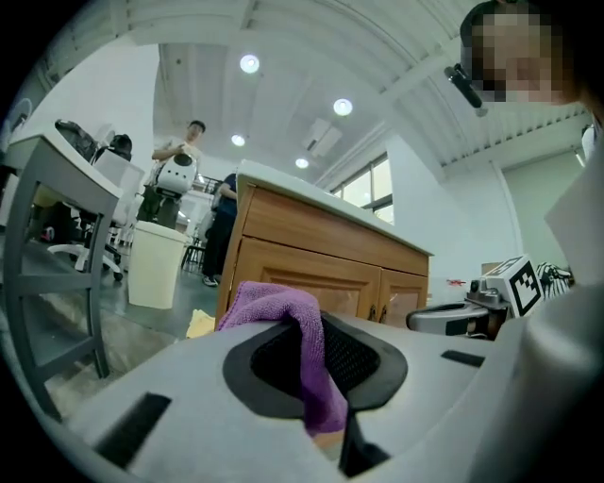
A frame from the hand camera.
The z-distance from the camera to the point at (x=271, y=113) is 4.4 m.
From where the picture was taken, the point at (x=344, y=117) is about 3.9 m away.
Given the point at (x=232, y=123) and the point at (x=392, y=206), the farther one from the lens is the point at (x=232, y=123).
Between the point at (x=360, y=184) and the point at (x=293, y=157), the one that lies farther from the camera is the point at (x=293, y=157).
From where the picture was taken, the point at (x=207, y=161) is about 5.6 m away.
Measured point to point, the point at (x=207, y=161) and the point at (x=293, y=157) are 4.2 m apart.
